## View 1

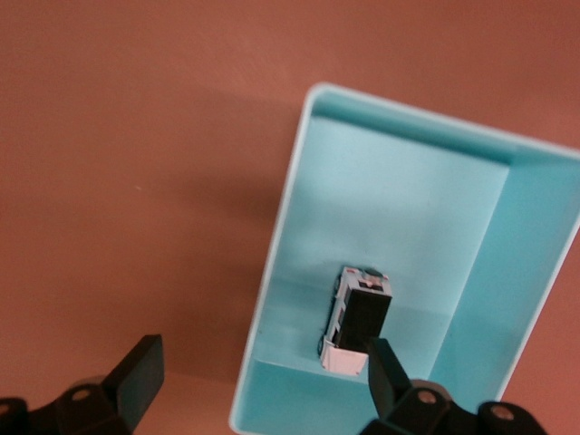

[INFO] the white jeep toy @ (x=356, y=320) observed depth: 14 inches.
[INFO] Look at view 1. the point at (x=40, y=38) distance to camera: 13 inches.
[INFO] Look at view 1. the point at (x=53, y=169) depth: 15 inches.
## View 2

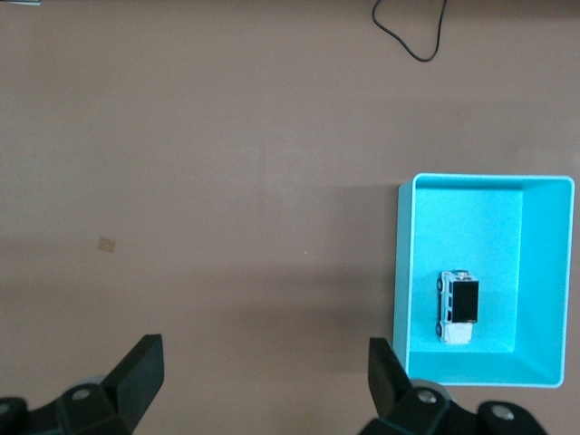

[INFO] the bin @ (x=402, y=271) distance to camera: 22 inches.
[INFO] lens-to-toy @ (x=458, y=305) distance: 22 inches.
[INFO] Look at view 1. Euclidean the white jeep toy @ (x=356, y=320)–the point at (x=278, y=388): 5 inches.
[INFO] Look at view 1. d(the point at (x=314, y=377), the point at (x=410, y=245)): 8 inches.
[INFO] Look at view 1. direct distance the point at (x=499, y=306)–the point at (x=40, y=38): 21 inches.
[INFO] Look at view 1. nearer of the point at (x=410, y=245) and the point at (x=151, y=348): The point at (x=151, y=348).
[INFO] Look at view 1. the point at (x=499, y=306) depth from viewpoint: 14 inches.
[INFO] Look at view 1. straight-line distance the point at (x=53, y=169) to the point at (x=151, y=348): 13 inches.
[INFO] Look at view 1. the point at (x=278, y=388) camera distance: 15 inches.
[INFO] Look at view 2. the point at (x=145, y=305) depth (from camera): 25 inches.
